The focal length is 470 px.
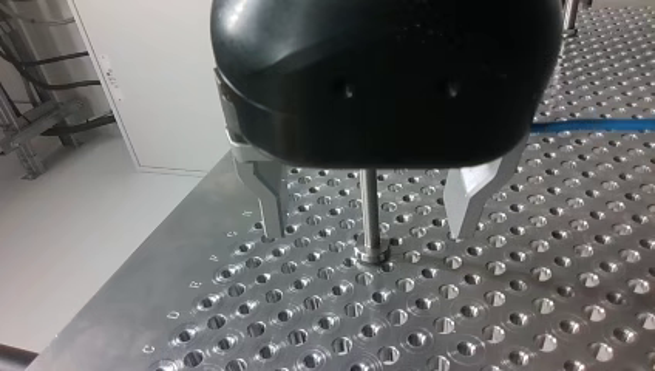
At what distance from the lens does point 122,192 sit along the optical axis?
163.8cm

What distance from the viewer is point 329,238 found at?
25.8cm

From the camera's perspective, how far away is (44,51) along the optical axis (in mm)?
1748

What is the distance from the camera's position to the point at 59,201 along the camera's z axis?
5.361ft

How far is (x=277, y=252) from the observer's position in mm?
255

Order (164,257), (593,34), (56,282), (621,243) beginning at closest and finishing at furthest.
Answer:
(621,243) → (164,257) → (593,34) → (56,282)

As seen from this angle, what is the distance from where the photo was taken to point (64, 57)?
1.763m

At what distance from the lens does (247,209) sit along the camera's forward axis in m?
0.289

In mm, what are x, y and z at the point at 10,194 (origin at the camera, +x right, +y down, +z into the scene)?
(-1170, -8, 1713)

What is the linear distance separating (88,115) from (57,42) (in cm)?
30.2

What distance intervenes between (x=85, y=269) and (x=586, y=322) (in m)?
1.395

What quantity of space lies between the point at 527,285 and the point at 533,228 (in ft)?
0.141

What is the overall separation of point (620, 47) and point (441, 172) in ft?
0.903

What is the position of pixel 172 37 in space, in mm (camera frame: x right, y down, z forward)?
(-465, -462, 1377)

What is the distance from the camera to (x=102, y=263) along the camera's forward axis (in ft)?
4.417

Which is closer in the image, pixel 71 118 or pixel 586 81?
pixel 586 81

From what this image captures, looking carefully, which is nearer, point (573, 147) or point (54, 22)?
point (573, 147)

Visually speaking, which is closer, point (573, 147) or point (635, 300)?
point (635, 300)

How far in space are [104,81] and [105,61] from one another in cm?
7.6

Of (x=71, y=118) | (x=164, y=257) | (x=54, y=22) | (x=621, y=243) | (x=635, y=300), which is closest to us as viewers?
(x=635, y=300)

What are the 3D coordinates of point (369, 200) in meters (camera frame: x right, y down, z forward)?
(0.018, 0.002, 0.223)

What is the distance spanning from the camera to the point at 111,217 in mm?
1524

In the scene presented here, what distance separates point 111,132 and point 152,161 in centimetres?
48.0
